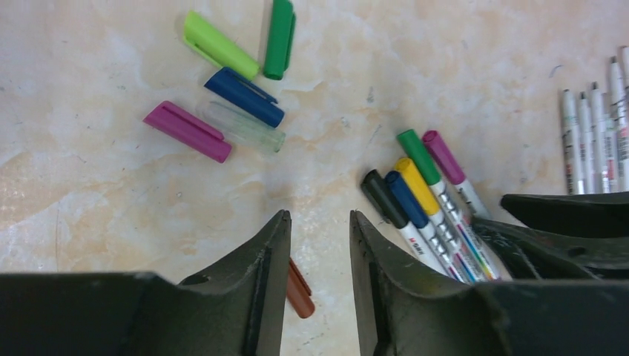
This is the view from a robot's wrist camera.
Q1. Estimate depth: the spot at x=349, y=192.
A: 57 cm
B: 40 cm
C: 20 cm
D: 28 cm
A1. C

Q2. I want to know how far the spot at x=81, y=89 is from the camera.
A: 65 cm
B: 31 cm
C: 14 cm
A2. C

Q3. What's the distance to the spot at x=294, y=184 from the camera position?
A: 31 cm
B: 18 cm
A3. B

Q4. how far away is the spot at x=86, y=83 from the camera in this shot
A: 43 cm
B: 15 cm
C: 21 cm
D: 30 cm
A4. B

